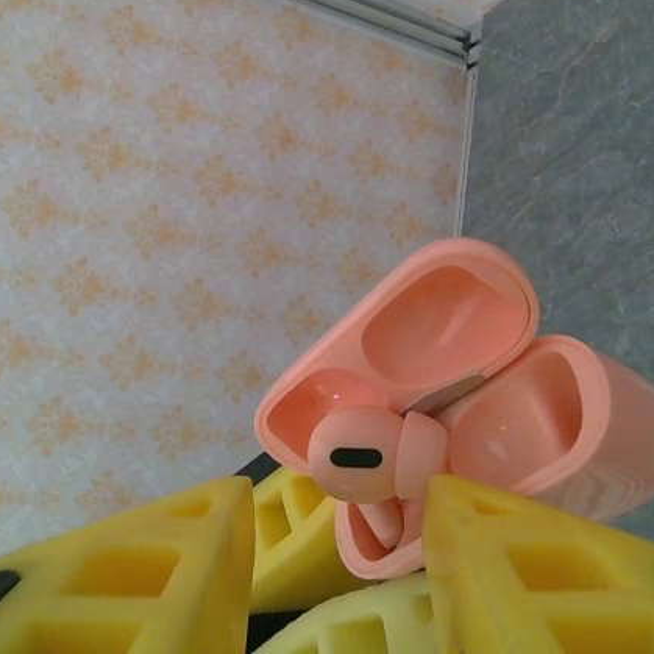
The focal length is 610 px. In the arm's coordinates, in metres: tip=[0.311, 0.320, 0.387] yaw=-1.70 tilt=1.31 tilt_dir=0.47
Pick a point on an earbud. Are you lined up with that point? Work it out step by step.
Earbud: at (359, 451)
Going straight down, the gripper lands at: (382, 505)
Error right in the picture: about -0.001 m
Error up in the picture: about 0.008 m
Picture right, in the arm's axes = (cos(yaw), sin(yaw)) = (cos(-1.70), sin(-1.70)) = (-0.129, -0.992)
Picture up, in the arm's axes = (-sin(yaw), cos(yaw)) = (0.992, -0.129)
Move = error right * picture right + error up * picture up = -0.001 * (-0.129, -0.992) + 0.008 * (0.992, -0.129) = (0.008, 0.000) m
Target = tip + move = (0.311, 0.320) + (0.008, 0.000) = (0.319, 0.320) m
Length of the move = sqrt(0.008^2 + 0.000^2) = 0.008 m
Lined up (within 0.02 m)? 0.008 < 0.02, so yes
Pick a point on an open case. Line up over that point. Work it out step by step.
Open case: at (568, 428)
Going straight down, the gripper lands at: (382, 505)
Error right in the picture: about 0.022 m
Error up in the picture: about 0.009 m
Picture right, in the arm's axes = (cos(yaw), sin(yaw)) = (cos(-1.70), sin(-1.70)) = (-0.129, -0.992)
Picture up, in the arm's axes = (-sin(yaw), cos(yaw)) = (0.992, -0.129)
Move = error right * picture right + error up * picture up = 0.022 * (-0.129, -0.992) + 0.009 * (0.992, -0.129) = (0.006, -0.023) m
Target = tip + move = (0.311, 0.320) + (0.006, -0.023) = (0.317, 0.297) m
Length of the move = sqrt(0.006^2 + (-0.023)^2) = 0.024 m
Already lined up (within 0.02 m)? 0.024 >= 0.02, so no
